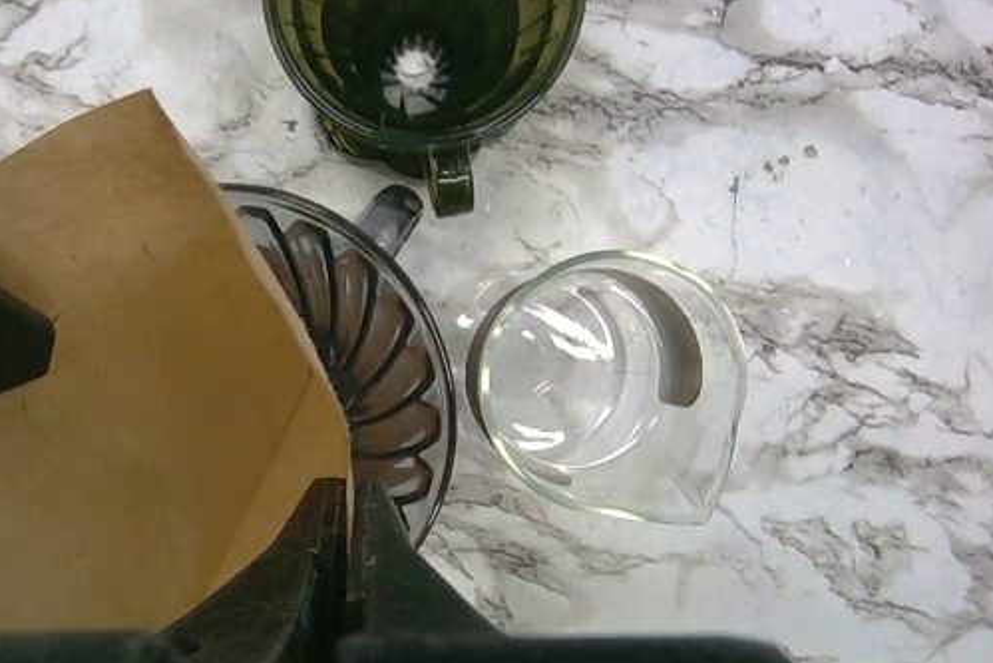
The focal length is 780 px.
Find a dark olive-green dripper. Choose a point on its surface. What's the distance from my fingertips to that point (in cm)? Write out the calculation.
Where the fingertips would meet: pixel (353, 502), depth ≈ 14.9 cm
Dark olive-green dripper: pixel (416, 18), depth ≈ 32.1 cm
Ahead = object depth - fingertip depth = 32.1 - 14.9 = 17.2 cm
Right of the fingertips ≈ 1.9 cm
Down from the fingertips ≈ -17.7 cm
Straight-line distance = sqrt(ahead^2 + right^2 + down^2) = sqrt(17.2^2 + 1.9^2 + (-17.7)^2) = 24.8 cm
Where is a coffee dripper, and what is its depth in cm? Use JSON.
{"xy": [389, 385], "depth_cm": 18.9}
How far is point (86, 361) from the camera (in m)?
0.141
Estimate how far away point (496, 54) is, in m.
0.295
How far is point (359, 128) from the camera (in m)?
0.257
